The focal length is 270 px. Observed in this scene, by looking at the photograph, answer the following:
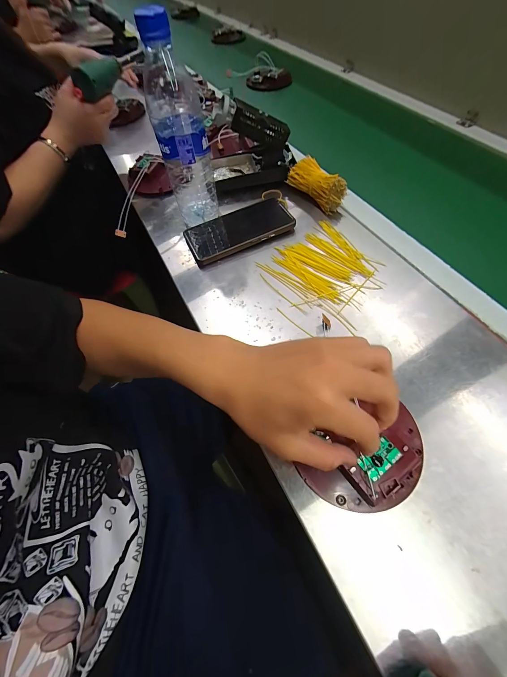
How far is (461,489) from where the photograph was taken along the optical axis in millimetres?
236

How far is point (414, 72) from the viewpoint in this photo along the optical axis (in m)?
1.19

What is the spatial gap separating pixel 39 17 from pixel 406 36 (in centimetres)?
170.2

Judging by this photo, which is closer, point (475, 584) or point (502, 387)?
point (475, 584)

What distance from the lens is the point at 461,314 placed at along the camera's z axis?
32.5 cm

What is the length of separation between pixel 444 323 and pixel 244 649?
488 mm

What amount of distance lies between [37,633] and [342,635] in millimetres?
345

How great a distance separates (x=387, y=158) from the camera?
562 mm

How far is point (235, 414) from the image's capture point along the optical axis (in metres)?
0.20

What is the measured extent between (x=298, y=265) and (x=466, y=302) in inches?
8.48

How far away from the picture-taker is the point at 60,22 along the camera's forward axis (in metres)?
1.32

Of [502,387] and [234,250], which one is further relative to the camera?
[234,250]

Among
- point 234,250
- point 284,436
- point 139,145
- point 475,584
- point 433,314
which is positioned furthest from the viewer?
point 139,145

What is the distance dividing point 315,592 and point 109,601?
0.918ft

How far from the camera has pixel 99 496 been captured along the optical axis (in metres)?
0.31

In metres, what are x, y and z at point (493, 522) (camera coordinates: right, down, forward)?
(0.201, 0.154, 0.223)

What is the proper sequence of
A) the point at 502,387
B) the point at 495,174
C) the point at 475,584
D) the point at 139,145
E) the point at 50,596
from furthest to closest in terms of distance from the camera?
the point at 139,145, the point at 495,174, the point at 502,387, the point at 50,596, the point at 475,584

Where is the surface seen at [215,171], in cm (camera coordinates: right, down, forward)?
(-6.9, -30.5, 48.9)

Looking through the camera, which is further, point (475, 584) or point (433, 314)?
point (433, 314)

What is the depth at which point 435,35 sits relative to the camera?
42.68 inches

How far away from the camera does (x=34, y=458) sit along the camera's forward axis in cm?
23.7

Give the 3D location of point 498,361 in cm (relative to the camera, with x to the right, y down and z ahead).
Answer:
(26.8, 2.5, 29.2)

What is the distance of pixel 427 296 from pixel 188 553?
20.54 inches
